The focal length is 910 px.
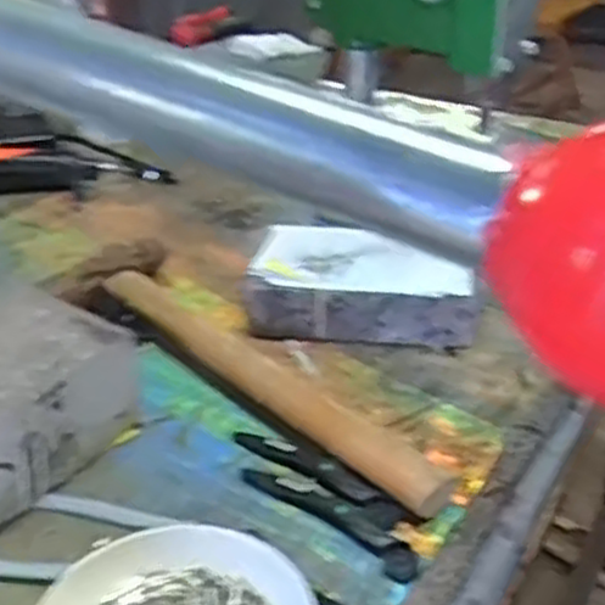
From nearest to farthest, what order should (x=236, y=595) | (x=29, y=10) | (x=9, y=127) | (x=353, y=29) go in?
1. (x=236, y=595)
2. (x=353, y=29)
3. (x=9, y=127)
4. (x=29, y=10)

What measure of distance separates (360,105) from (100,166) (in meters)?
0.238

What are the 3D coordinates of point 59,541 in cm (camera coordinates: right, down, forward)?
(-12.1, 11.9, 46.7)

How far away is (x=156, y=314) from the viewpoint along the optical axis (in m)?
0.607

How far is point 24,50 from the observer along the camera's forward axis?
3.273 feet

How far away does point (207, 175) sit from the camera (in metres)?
0.848

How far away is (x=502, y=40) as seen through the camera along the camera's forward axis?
66.2 centimetres

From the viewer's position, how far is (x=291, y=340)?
60.7 centimetres

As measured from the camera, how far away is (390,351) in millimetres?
599

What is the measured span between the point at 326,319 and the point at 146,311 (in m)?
0.120

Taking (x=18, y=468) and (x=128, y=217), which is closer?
(x=18, y=468)

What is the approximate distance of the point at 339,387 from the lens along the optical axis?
57.1cm

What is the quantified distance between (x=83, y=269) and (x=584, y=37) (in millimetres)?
2104

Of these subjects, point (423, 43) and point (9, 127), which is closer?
point (423, 43)

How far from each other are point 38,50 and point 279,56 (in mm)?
269

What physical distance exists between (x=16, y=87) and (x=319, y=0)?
1.481ft

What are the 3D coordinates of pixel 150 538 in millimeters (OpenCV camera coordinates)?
(-71, 111, 438)

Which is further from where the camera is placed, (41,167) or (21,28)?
(21,28)

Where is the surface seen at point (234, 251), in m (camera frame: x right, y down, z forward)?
(-0.052, -0.039, 0.694)

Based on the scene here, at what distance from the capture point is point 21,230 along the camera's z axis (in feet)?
2.391

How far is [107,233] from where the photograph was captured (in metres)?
0.739

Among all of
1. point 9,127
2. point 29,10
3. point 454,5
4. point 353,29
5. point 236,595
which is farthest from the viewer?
point 29,10

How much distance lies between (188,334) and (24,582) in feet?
0.654
